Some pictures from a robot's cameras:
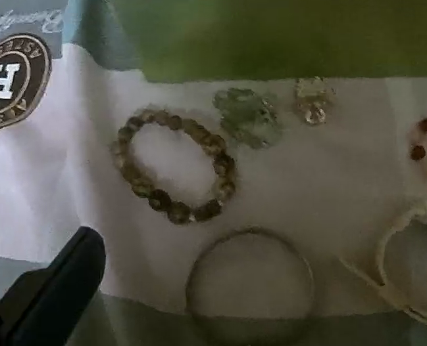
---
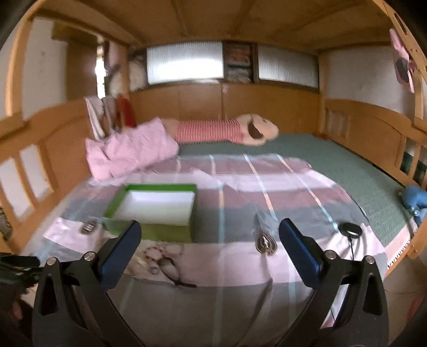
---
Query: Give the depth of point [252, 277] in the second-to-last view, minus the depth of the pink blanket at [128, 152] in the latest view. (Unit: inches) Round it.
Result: -25 inches
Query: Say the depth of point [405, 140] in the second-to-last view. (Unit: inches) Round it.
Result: 8 inches
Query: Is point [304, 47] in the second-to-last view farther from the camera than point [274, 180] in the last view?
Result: no
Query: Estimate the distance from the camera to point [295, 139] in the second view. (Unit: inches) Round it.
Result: 51 inches
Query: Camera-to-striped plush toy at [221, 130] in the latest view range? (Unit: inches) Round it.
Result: 49 inches
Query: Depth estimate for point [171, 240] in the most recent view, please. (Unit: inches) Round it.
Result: 17 inches
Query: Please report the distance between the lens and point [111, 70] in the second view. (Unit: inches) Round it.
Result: 45 inches
